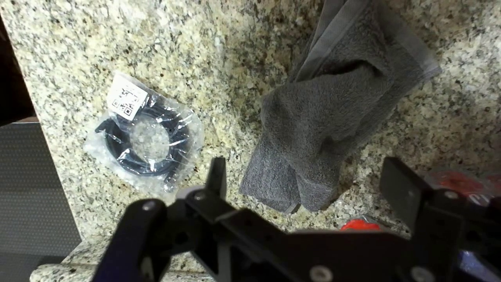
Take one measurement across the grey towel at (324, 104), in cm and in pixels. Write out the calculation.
Physical size ≈ 31.5 cm
Edge pixels: (249, 195), (398, 17)
Size in the image = √((398 − 249)² + (195 − 17)²) = 232 px
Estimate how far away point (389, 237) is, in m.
0.10
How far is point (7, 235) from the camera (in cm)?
186.4
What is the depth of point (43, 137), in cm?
153.8
